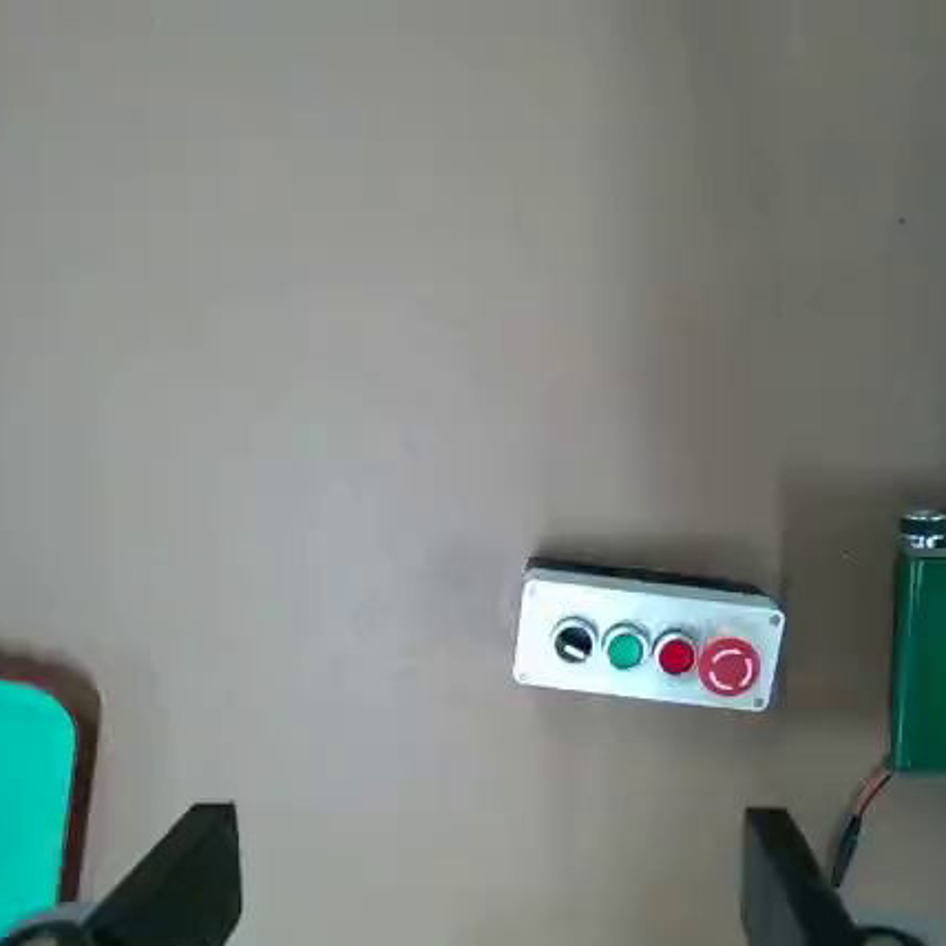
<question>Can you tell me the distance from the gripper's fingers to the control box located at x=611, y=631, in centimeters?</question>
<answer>About 40.2 cm.</answer>
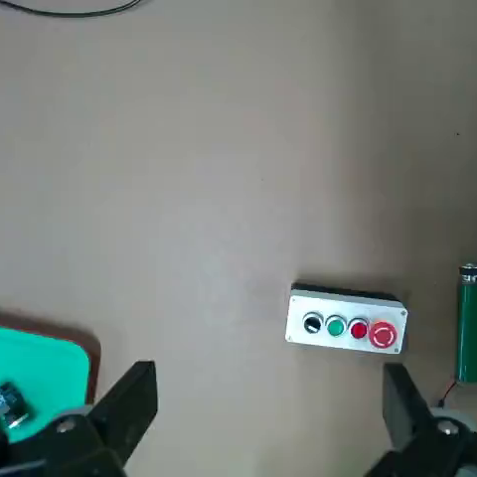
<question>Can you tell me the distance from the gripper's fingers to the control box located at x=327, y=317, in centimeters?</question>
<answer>About 40.7 cm.</answer>
